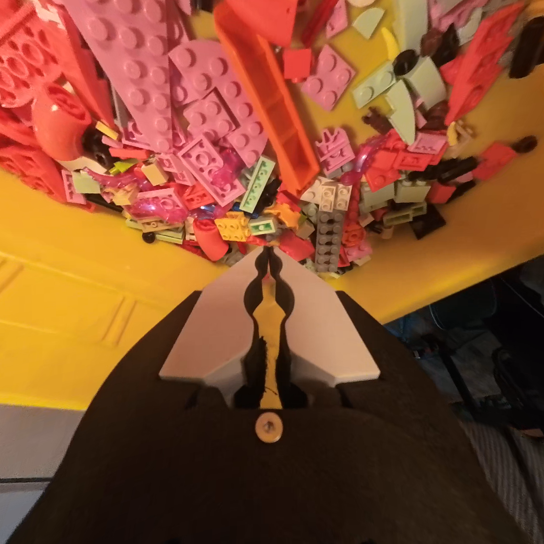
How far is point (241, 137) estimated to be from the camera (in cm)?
10.1

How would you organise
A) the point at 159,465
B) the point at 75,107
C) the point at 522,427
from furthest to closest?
the point at 522,427
the point at 75,107
the point at 159,465

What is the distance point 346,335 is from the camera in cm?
7.7

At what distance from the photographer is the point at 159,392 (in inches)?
2.37

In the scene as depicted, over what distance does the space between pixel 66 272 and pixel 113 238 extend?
0.031m

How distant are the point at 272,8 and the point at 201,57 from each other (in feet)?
0.097

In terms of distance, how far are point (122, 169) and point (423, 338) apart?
218.7 cm

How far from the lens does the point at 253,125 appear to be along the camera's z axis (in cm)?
10.0

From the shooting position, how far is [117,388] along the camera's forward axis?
61 millimetres

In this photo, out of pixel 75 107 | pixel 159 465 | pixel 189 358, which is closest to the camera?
pixel 159 465

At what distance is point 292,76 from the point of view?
0.291ft

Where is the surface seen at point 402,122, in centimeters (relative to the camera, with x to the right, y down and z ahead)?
(5.7, -6.6, 10.0)

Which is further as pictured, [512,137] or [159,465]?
[512,137]

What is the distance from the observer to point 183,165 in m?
0.109

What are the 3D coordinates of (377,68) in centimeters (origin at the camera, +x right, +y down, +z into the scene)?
(4.3, -8.3, 9.4)

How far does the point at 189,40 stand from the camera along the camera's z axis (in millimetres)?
83

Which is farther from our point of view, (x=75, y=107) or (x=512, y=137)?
(x=512, y=137)

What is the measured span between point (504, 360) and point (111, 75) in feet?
5.672

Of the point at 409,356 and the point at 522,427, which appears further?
the point at 522,427

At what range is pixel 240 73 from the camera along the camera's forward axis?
0.083 m

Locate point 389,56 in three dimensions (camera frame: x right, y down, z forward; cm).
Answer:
(4.7, -8.5, 9.1)

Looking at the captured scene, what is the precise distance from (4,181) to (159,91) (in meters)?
0.093
